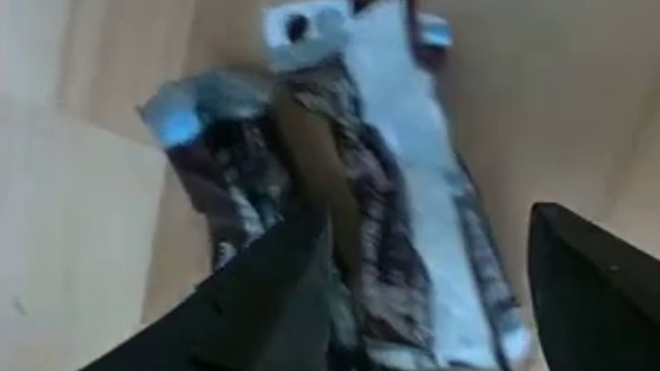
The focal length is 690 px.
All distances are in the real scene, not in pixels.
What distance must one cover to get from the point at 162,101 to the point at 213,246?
2.9 cm

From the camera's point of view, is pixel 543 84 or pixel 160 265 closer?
pixel 543 84

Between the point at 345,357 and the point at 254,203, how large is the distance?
0.104 feet

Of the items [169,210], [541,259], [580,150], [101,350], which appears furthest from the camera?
[101,350]

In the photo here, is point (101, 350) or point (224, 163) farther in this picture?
point (101, 350)

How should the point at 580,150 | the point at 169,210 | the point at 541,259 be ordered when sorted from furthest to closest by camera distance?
1. the point at 169,210
2. the point at 580,150
3. the point at 541,259

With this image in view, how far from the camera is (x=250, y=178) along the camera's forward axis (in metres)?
0.126

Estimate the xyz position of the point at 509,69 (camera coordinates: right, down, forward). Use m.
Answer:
(0.031, -0.020, 0.117)

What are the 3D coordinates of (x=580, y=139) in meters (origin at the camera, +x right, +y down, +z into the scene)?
(0.043, -0.008, 0.117)

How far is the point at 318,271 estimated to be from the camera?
0.090 m

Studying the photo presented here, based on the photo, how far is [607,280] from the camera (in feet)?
0.254

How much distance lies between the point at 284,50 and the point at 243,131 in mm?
17

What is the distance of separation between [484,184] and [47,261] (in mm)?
103

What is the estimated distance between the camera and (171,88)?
127mm

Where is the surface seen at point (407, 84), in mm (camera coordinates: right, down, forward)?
(12, -16, 105)

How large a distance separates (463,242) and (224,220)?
0.044 metres

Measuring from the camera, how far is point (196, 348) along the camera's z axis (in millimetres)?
66

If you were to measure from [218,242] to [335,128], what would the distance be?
0.034m

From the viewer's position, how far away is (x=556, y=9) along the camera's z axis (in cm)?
11.1

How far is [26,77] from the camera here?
150 mm

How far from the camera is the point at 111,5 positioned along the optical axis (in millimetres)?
137

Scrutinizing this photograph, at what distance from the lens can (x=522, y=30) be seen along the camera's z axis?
0.114 m
